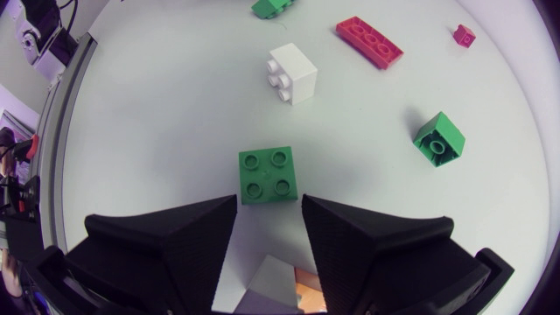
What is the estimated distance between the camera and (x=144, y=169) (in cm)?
13.7

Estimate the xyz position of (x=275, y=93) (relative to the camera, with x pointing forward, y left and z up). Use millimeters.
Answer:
(150, -2, 42)

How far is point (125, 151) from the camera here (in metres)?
0.14

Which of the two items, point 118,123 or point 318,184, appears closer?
point 318,184

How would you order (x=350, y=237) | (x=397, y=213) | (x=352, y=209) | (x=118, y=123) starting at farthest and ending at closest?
(x=118, y=123)
(x=397, y=213)
(x=352, y=209)
(x=350, y=237)

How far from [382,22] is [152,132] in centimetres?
27.5

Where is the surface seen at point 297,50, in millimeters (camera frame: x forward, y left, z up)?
(125, -17, 67)

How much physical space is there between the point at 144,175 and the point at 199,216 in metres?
0.09

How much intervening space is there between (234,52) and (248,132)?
0.09m

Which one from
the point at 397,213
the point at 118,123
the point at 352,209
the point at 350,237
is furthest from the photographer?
the point at 118,123

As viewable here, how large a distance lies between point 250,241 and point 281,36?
178mm

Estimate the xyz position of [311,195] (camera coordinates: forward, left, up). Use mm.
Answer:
(124, -25, -31)

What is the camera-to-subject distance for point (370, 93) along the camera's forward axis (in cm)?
14.6

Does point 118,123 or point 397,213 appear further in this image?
point 118,123

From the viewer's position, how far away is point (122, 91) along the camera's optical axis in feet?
0.56

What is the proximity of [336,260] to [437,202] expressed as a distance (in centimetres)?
10.9

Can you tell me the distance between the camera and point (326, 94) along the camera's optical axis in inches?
5.80

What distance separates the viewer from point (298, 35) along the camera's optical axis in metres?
0.17

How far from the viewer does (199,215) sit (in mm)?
79

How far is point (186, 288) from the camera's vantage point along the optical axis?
6.1 centimetres

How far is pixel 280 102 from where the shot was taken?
147 mm

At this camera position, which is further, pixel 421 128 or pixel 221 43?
pixel 221 43

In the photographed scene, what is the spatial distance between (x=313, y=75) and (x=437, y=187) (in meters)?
0.13
